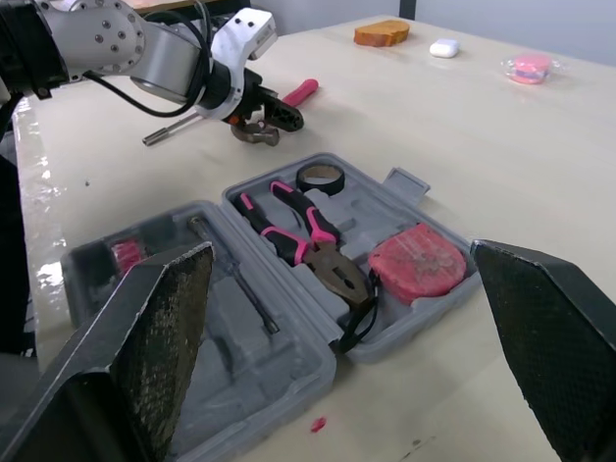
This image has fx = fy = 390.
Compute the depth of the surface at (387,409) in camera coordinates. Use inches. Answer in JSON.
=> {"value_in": 8.0}
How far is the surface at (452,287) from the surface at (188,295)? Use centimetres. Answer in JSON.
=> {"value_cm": 19.9}
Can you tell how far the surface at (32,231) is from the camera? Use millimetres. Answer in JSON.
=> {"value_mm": 353}
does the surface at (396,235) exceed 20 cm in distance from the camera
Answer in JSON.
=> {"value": true}
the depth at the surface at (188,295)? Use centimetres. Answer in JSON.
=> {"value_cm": 8.1}
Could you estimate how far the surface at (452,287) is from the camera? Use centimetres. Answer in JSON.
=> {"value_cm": 24.1}
